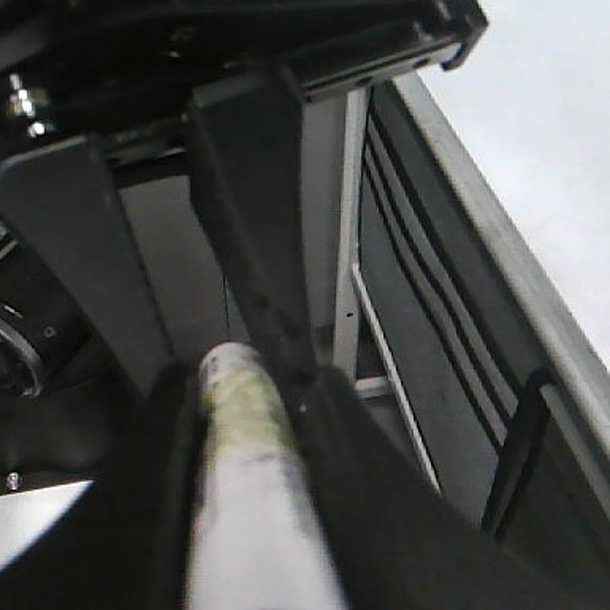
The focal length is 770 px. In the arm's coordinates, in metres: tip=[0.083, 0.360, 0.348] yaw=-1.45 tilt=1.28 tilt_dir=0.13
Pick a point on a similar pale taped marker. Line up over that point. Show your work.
Similar pale taped marker: at (241, 485)
Spot straight below the gripper: (266, 423)
Offset right in the image: about -0.002 m
Offset up in the image: about -0.030 m
Image right, in the arm's axes = (cos(yaw), sin(yaw)) = (cos(-1.45), sin(-1.45)) = (0.121, -0.993)
Image up, in the arm's axes = (-sin(yaw), cos(yaw)) = (0.993, 0.121)
Move = offset right * image right + offset up * image up = -0.002 * (0.121, -0.993) + (-0.030) * (0.993, 0.121) = (-0.030, -0.002) m
Goal = tip + move = (0.083, 0.360) + (-0.030, -0.002) = (0.053, 0.358) m
Distance to move = sqrt((-0.030)^2 + (-0.002)^2) = 0.030 m
Lined up to begin with (within 0.02 m)? 0.030 >= 0.02, so no
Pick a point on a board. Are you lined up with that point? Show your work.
Board: at (604, 87)
Spot straight below the gripper: (266, 423)
Offset right in the image: about 0.195 m
Offset up in the image: about 0.320 m
Image right, in the arm's axes = (cos(yaw), sin(yaw)) = (cos(-1.45), sin(-1.45)) = (0.121, -0.993)
Image up, in the arm's axes = (-sin(yaw), cos(yaw)) = (0.993, 0.121)
Move = offset right * image right + offset up * image up = 0.195 * (0.121, -0.993) + 0.320 * (0.993, 0.121) = (0.341, -0.155) m
Goal = tip + move = (0.083, 0.360) + (0.341, -0.155) = (0.424, 0.205) m
Distance to move = sqrt(0.341^2 + (-0.155)^2) = 0.375 m
Lined up (within 0.02 m)? 0.375 >= 0.02, so no
